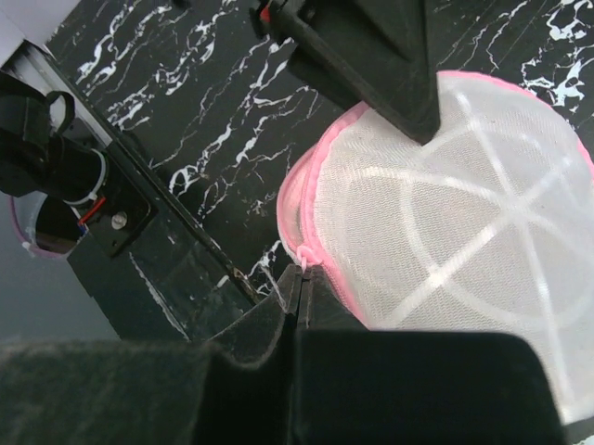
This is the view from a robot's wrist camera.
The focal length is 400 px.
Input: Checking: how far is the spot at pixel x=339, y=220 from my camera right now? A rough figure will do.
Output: ~150 millimeters
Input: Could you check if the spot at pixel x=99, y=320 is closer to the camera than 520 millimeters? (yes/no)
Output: Yes
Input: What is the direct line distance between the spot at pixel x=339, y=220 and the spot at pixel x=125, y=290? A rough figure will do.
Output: ~319 millimeters
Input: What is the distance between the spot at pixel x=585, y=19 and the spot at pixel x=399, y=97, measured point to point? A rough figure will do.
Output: ~244 millimeters
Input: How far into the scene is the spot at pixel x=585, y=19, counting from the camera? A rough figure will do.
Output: ~292 millimeters
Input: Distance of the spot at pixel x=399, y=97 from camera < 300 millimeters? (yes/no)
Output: Yes
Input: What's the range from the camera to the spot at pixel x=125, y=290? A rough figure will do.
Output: ~403 millimeters
